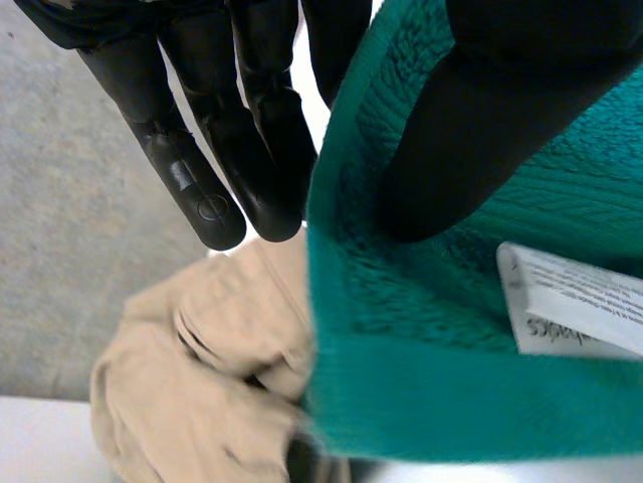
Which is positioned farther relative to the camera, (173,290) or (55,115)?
(55,115)

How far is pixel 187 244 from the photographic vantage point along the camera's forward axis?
0.608 m

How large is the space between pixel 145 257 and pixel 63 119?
207mm

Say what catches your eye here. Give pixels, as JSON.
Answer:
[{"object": "white label", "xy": [573, 303]}]

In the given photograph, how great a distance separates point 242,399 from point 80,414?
1.398 feet

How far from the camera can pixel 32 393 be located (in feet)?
1.768

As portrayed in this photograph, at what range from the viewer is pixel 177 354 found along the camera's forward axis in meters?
0.279

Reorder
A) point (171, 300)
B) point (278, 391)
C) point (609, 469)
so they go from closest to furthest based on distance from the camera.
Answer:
point (609, 469) < point (278, 391) < point (171, 300)

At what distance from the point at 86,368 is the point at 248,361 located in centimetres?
45.5

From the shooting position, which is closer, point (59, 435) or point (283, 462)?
point (283, 462)

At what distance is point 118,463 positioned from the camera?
34.5 centimetres

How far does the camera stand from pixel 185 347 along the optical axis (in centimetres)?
27.5

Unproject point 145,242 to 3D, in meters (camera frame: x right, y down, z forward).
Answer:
(-0.259, -0.004, 0.574)

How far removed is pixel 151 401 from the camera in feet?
1.056

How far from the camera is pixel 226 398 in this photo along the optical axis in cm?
23.2

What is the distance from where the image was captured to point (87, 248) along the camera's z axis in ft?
1.761

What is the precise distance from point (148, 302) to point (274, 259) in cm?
19.0

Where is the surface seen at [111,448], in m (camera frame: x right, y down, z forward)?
(-0.191, 0.183, 0.352)
